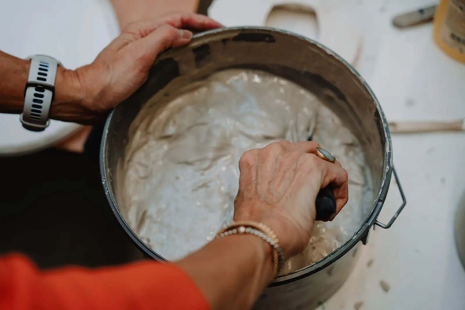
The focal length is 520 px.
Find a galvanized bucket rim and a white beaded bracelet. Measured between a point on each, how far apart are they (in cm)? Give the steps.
Galvanized bucket rim: at (337, 251), depth ≈ 47.4 cm
White beaded bracelet: at (259, 234), depth ≈ 42.1 cm
Gap across the image ≈ 7.7 cm
Depth gap = 47.4 - 42.1 = 5.3 cm
Distance = sqrt(gap across the image^2 + depth gap^2) = sqrt(7.7^2 + 5.3^2) = 9.3 cm
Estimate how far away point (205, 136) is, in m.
0.657
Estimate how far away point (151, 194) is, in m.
0.630
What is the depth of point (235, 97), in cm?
68.6
